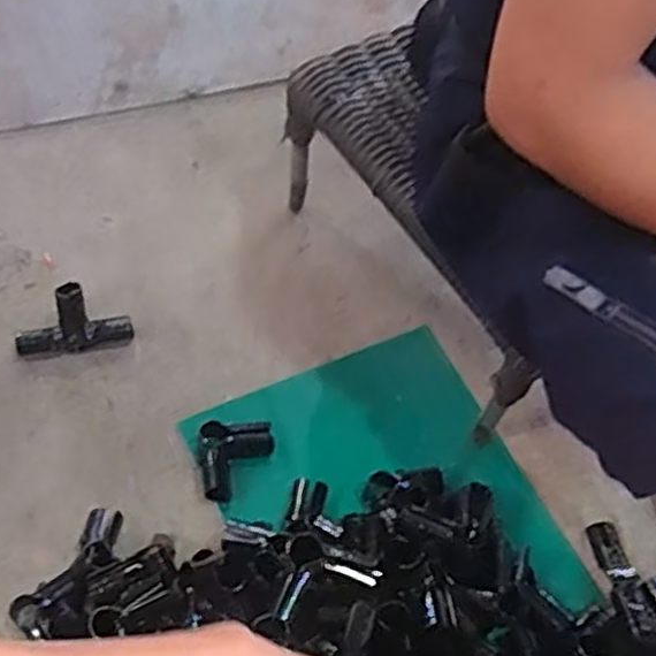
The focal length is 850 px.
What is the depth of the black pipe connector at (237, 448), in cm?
89.8
